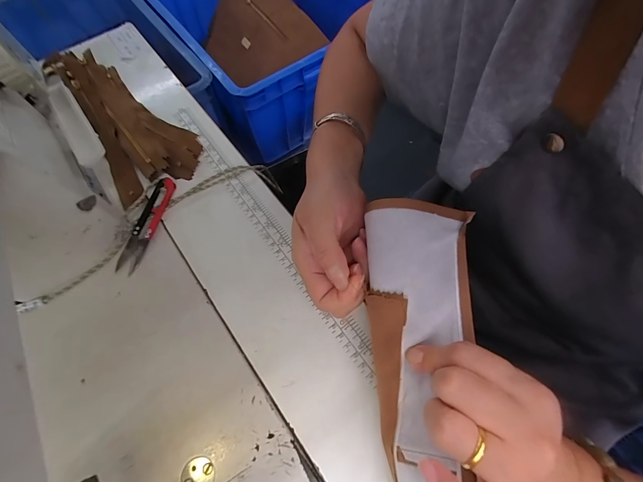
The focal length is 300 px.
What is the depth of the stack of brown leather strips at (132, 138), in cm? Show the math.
Endpoints: (52, 54), (137, 199)
Actual size: about 20.3 cm
Size in the image = sqrt((137 - 52)^2 + (199 - 54)^2) = 168 px
Depth = focal length * actual size / size in the image = 300 * 20.3 / 168 = 36.2 cm
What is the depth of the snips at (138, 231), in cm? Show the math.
Endpoints: (173, 180), (128, 273)
Actual size: about 10.6 cm
Size in the image = sqrt((173 - 128)^2 + (273 - 180)^2) = 103 px
Depth = focal length * actual size / size in the image = 300 * 10.6 / 103 = 30.9 cm
